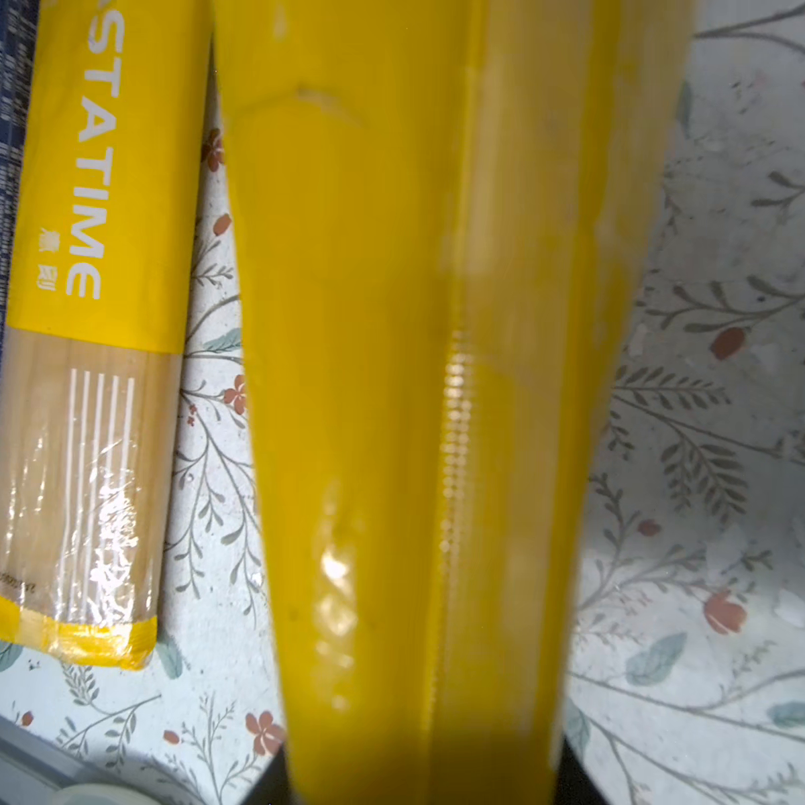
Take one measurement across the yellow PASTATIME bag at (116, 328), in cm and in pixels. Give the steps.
True size ≈ 7.2 cm
Edges: (7, 318), (183, 335)
Size in the image = √((183 - 7)² + (335 - 318)²) = 177 px
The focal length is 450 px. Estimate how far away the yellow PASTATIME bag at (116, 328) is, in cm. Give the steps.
Distance = focal length · true size / size in the image = 450 · 7.2 / 177 = 18.3 cm
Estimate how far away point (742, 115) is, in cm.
13.9
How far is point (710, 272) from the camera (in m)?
0.142
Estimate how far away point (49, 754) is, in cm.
22.1
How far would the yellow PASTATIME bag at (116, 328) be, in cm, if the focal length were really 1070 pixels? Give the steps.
Distance = focal length · true size / size in the image = 1070 · 7.2 / 177 = 43.5 cm
